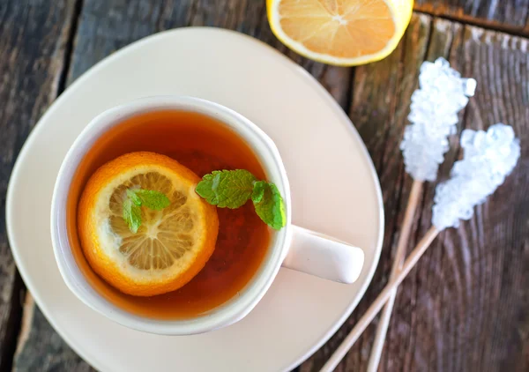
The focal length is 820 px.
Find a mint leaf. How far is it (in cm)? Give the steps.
Position in the image: (227, 188)
Edges: (196, 190), (253, 185)
Apparent size = √((253 - 196)² + (190 - 185)²) = 57 px
Real size ≈ 2.3 cm
Distance from the camera = focal length · real size / apparent size = 820 · 2.3 / 57 = 33.1 cm
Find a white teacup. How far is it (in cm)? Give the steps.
Position in the image: (281, 241)
Edges: (56, 186), (361, 268)
Apparent size = √((361 - 56)² + (268 - 186)²) = 316 px
Real size ≈ 12.0 cm
Distance from the camera = focal length · real size / apparent size = 820 · 12.0 / 316 = 31.1 cm
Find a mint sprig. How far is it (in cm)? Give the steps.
Position in the image: (243, 192)
Edges: (202, 178), (284, 210)
Apparent size = √((284 - 202)² + (210 - 178)²) = 88 px
Real size ≈ 3.5 cm
Distance from the camera = focal length · real size / apparent size = 820 · 3.5 / 88 = 32.6 cm
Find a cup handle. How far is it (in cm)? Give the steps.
Position in the image: (324, 256)
Edges: (290, 246), (361, 268)
Apparent size = √((361 - 290)² + (268 - 246)²) = 74 px
Real size ≈ 2.8 cm
Distance from the camera = focal length · real size / apparent size = 820 · 2.8 / 74 = 31.0 cm
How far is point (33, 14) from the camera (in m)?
0.399
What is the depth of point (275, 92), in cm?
35.6
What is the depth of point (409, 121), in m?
0.402
